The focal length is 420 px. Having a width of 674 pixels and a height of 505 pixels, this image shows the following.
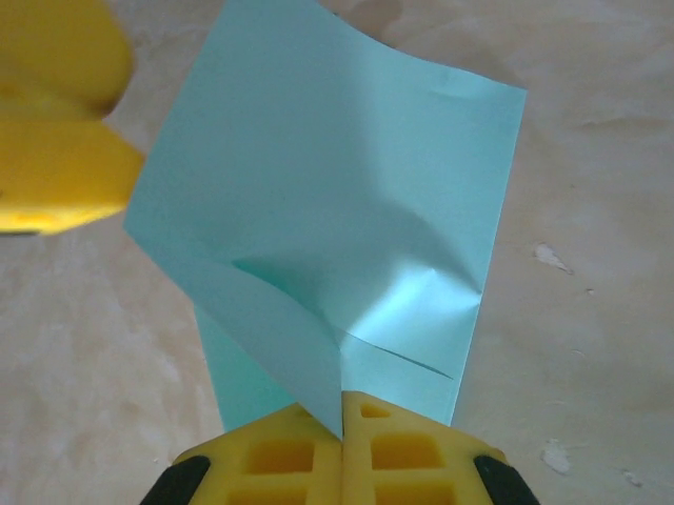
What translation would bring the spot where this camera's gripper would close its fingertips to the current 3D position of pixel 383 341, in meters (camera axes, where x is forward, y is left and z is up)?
(0.037, -0.014, 0.009)

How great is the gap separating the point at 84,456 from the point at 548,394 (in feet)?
0.579

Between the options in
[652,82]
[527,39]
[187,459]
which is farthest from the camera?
[527,39]

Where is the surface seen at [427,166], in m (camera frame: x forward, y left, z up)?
(0.141, -0.031, 0.031)

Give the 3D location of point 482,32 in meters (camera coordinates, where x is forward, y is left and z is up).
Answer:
(0.154, -0.055, 0.085)

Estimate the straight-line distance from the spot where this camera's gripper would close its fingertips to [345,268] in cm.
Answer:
5.5

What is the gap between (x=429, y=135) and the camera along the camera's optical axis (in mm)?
144

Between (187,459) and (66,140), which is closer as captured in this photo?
(187,459)

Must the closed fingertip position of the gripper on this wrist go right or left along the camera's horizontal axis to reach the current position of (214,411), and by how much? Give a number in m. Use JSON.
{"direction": "left", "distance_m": 0.046}

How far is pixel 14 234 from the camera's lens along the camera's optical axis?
0.376ft

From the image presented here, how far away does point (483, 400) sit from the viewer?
11.7 cm

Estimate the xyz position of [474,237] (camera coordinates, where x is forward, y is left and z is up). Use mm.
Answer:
(132, -44, 6)

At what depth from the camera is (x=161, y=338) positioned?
0.171 m

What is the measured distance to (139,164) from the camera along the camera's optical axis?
116 mm

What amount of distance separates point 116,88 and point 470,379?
0.112 m

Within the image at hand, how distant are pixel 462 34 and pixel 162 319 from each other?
16.6cm

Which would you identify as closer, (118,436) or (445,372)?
(445,372)

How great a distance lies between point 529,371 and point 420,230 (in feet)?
0.173

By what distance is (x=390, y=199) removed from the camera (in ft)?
0.461

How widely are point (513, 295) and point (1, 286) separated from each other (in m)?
0.261

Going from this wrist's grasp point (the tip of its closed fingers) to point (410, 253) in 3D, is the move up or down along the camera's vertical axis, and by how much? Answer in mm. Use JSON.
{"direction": "up", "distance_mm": 37}

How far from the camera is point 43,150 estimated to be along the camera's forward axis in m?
0.104

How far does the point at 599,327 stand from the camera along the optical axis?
0.112 m

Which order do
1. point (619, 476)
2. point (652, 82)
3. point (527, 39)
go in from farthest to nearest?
point (527, 39) > point (652, 82) > point (619, 476)

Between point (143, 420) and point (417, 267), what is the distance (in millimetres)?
123

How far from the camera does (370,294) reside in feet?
0.438
